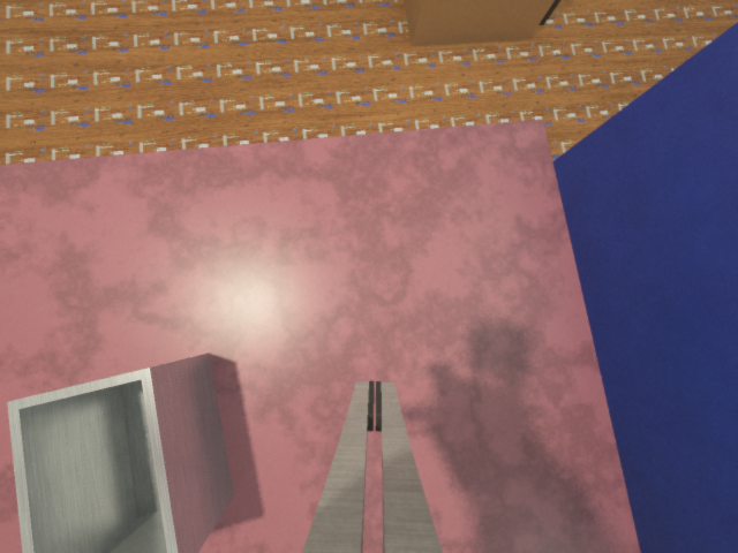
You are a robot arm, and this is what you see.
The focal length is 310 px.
1. Is the gap between the fingertips and the bin at x=111, y=467 smaller than 100 millimetres?
no
2. Left/right offset of pixel x=521, y=222 with respect to the end effector in millimeters? No need to be exact. Number only. Count right as positive.
+149
3. what correction lines the end effector up with pixel x=183, y=519? horizontal and vertical
Answer in millimeters. No need to be exact. Number only. Positive means right and up.
(-119, -125)
4. How far should you strafe to line up with pixel x=165, y=169 in millimeters? No need to be exact. Number only. Count right as positive.
-204
5. Is the gripper going to be short of pixel x=521, y=222 even after moving 400 millimetres in the direction it points?
no
6. To point directly at pixel x=521, y=222, which way does the arm need to shift in the wrist camera view, upward or downward?
up
